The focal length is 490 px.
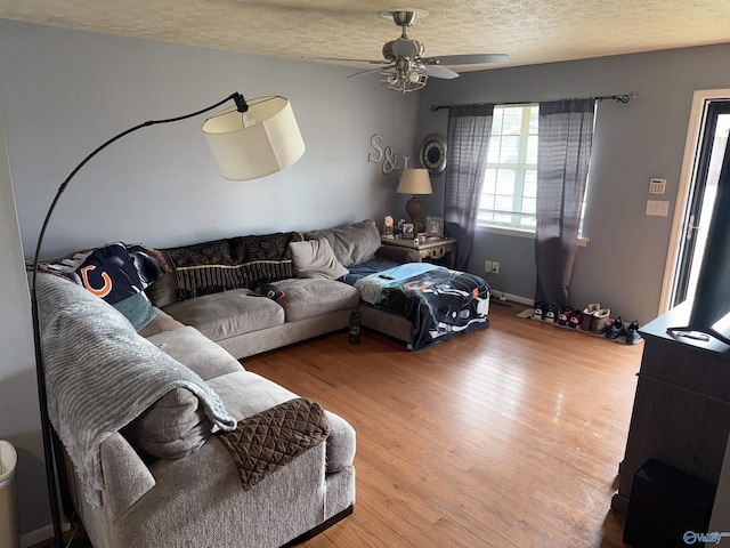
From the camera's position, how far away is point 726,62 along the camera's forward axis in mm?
3625

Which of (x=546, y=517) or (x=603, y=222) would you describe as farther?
(x=603, y=222)

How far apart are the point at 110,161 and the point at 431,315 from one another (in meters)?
2.73

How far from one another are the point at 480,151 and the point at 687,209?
1.97 metres

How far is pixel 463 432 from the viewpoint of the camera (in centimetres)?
286

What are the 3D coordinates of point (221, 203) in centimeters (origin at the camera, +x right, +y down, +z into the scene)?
(-127, -62, 433)

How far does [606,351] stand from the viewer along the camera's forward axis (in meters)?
4.06

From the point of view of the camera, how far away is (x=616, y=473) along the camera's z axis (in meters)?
2.52

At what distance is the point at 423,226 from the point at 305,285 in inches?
84.3

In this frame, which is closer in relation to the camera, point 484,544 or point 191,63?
point 484,544

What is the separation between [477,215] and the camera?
5.38m

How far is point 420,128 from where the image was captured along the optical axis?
5797 mm

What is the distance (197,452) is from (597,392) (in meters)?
2.76

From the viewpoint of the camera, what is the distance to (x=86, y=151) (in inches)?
139

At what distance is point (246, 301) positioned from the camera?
3.70 m

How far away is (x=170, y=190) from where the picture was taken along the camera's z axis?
4000mm

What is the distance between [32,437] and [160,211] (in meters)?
2.35

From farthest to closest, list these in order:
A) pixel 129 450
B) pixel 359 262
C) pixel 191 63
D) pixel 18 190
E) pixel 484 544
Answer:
pixel 359 262
pixel 191 63
pixel 18 190
pixel 484 544
pixel 129 450

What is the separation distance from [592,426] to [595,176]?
95.8 inches

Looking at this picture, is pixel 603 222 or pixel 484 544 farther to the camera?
pixel 603 222

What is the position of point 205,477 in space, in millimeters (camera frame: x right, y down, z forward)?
(-540, 690, 1652)

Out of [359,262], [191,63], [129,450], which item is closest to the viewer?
[129,450]

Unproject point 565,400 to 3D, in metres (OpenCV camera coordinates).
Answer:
(1.34, 0.84, 3.25)
